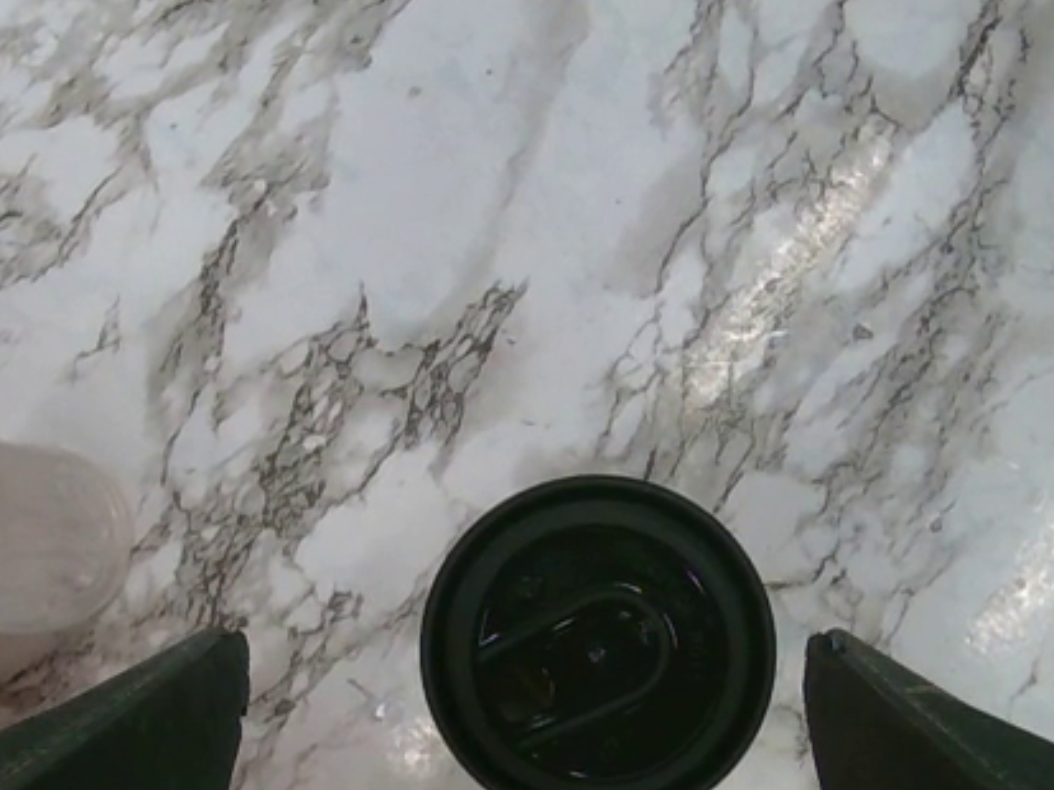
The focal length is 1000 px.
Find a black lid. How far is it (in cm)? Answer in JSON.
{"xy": [599, 620], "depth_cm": 24.0}
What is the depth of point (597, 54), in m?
0.353
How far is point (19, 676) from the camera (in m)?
0.356
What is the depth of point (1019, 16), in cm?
34.3
